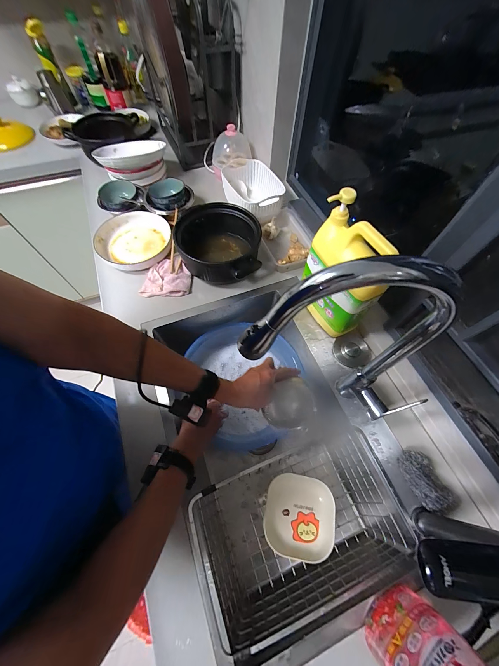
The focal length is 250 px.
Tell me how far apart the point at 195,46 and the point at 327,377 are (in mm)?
1246

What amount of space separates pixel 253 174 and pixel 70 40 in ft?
3.891

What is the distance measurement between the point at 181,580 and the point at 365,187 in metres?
1.105

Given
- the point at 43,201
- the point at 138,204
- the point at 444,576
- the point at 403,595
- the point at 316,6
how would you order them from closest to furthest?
the point at 444,576 → the point at 403,595 → the point at 316,6 → the point at 138,204 → the point at 43,201

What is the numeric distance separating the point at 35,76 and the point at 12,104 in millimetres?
168

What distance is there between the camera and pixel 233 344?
761mm

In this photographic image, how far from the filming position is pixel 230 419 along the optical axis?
0.688m

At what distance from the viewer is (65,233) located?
3.823 feet

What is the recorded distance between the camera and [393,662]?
1.024 feet

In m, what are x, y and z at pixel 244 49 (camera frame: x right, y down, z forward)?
(-0.013, -0.825, 0.724)

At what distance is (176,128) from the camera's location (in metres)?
0.869

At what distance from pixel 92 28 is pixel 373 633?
73.58 inches

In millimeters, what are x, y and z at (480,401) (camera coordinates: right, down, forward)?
(434, 130, 457)

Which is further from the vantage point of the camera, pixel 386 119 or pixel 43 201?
pixel 43 201

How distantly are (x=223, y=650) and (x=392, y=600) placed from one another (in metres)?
0.270

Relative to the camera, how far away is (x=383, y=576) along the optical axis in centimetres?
40.4

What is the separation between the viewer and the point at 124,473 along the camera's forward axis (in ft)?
1.467

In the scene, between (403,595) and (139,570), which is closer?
(139,570)

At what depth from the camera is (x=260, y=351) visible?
1.238 ft

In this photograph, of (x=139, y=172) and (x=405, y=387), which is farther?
(x=139, y=172)

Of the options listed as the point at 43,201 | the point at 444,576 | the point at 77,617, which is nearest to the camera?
the point at 444,576

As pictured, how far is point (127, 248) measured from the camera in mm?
739

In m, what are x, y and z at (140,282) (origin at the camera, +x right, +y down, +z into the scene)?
(-0.321, -0.149, 0.729)
